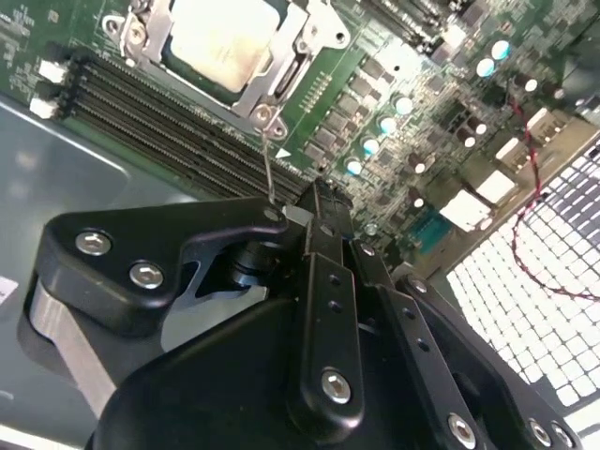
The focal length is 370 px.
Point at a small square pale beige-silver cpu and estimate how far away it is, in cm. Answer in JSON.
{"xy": [220, 42], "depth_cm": 17.2}
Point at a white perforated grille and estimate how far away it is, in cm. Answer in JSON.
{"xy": [534, 272], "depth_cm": 16.1}
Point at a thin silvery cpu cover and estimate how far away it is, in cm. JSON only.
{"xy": [188, 84], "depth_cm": 18.7}
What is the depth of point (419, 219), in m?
0.230
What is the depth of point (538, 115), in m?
0.181
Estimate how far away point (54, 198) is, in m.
0.214
